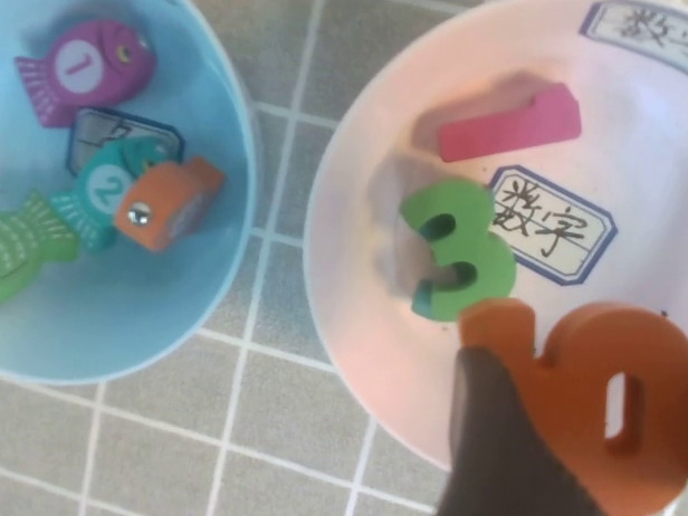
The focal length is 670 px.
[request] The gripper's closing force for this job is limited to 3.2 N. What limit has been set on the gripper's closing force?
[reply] 3.2 N
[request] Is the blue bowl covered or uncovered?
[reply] It is uncovered.
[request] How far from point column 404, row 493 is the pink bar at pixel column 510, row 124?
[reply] 12.8 centimetres
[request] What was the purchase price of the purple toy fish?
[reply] The photo cannot show this.
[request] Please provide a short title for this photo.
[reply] Sorting Colourful Toys into Two Dishes
